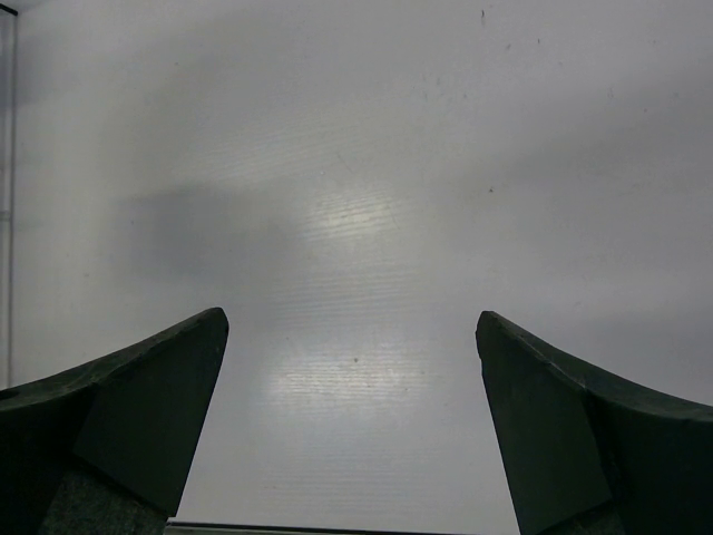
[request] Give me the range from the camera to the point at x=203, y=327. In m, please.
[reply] 0.131
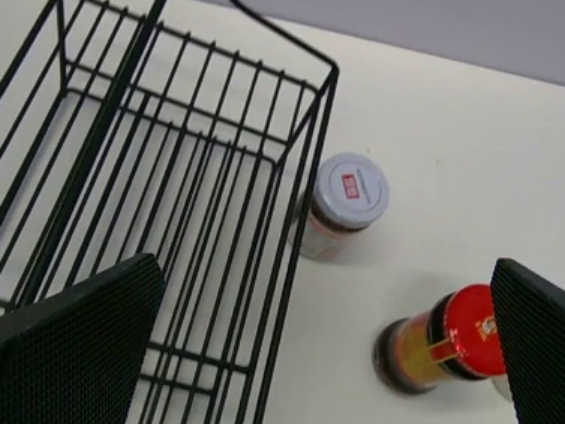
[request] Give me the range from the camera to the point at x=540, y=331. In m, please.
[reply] 0.108
